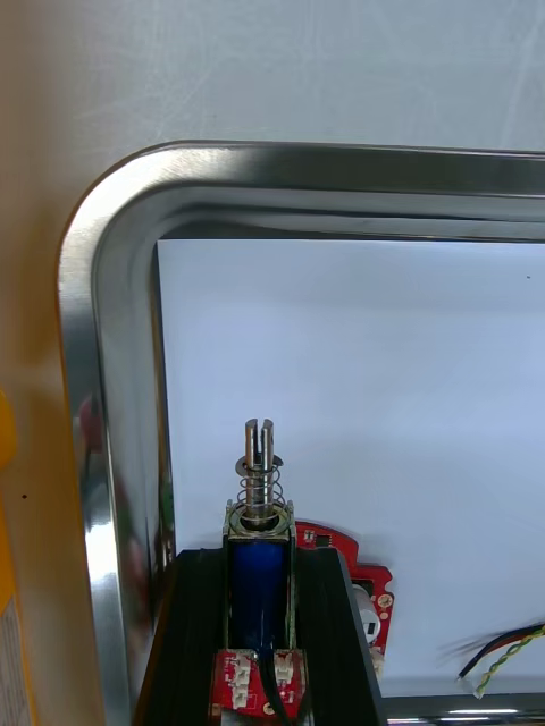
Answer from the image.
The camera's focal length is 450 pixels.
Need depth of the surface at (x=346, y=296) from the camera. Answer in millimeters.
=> ~153 mm
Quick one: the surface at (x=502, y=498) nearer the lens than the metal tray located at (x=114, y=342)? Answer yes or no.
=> No
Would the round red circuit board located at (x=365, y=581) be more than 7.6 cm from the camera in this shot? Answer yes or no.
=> Yes
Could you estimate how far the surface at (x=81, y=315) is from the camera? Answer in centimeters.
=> ~12.1 cm
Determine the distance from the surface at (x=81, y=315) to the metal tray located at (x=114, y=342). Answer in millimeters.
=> ~13 mm
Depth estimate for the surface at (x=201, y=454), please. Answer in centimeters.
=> ~16.7 cm
